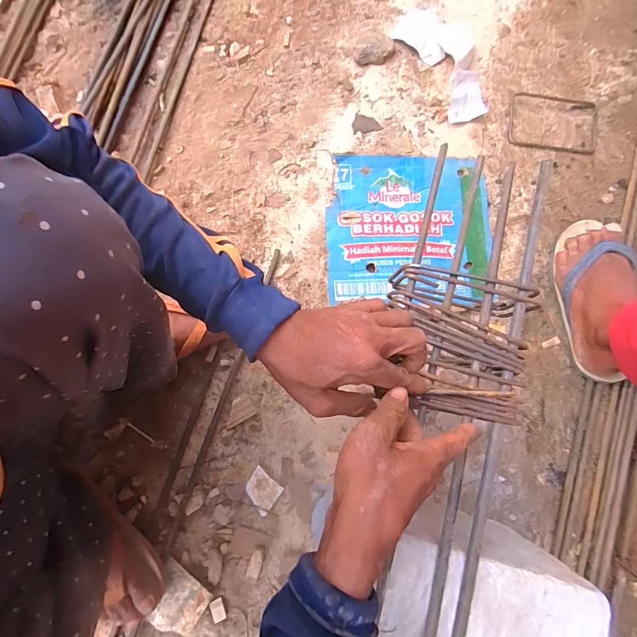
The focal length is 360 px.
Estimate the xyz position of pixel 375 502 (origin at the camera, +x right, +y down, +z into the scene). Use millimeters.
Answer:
(36, 115, 227)

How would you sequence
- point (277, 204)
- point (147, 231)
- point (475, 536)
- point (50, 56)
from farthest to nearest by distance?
point (50, 56) > point (277, 204) > point (475, 536) > point (147, 231)

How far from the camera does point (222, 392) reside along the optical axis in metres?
0.55

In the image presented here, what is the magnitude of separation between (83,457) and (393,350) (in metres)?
0.51

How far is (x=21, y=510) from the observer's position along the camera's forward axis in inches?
13.73

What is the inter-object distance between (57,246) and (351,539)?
22.2 centimetres

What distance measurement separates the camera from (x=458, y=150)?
23.51 inches

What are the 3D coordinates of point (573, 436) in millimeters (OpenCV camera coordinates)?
(374, 172, 530)

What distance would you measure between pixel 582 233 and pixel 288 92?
0.53 metres

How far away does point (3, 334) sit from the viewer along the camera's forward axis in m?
0.14

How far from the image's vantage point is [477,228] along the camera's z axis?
0.57 meters

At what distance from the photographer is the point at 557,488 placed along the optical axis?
0.52 meters

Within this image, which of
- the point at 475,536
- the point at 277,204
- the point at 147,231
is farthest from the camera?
the point at 277,204

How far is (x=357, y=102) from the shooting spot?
24.74 inches

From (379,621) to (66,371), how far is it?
0.34 m

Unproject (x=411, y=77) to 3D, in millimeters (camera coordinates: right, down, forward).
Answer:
(165, -426, 639)

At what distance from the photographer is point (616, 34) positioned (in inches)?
25.86

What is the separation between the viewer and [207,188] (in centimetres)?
60.5

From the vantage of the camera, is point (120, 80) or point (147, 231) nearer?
point (147, 231)

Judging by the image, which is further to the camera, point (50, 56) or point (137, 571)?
point (50, 56)

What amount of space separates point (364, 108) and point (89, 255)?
1.956 feet

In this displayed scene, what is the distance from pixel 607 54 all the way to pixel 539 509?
78.1 centimetres

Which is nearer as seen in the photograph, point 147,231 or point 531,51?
point 147,231
